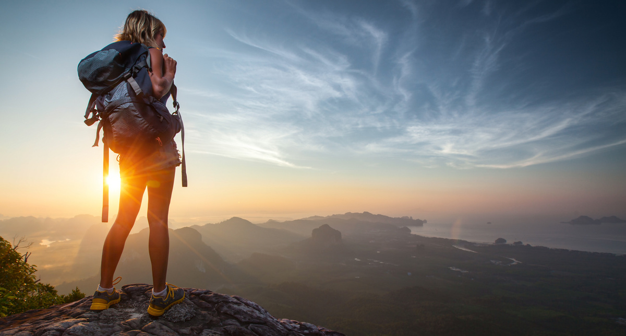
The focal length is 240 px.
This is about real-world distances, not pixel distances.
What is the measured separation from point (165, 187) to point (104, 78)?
1.46m

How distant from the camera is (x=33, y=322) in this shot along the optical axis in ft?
10.2

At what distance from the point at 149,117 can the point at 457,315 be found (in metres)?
100

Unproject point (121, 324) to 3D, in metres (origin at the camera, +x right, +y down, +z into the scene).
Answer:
(-2.44, 1.99, 3.02)

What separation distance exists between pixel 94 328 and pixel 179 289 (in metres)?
1.01

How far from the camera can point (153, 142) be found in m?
3.04

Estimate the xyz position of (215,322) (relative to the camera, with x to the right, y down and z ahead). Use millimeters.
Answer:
(-1521, 2392, 3688)

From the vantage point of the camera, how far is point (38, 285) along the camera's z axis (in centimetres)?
604

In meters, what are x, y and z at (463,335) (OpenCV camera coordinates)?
(41.24, 45.89, 65.00)

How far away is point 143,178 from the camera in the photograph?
3.15 m

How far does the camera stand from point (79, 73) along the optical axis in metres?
2.80

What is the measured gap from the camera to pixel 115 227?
3125mm

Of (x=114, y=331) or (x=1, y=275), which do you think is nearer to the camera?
(x=114, y=331)

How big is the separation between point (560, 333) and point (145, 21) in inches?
4497

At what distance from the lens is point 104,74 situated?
2721mm

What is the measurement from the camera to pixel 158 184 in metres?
3.20

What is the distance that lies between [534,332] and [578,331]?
17205 millimetres

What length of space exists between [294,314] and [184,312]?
276 feet

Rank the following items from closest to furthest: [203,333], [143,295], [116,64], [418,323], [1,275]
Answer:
[116,64] < [203,333] < [143,295] < [1,275] < [418,323]

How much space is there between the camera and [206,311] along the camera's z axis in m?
3.92

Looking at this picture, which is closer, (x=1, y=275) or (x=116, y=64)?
(x=116, y=64)

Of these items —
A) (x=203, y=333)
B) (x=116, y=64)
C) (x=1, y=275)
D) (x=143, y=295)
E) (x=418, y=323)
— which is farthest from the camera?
(x=418, y=323)

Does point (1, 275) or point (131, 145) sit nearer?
point (131, 145)
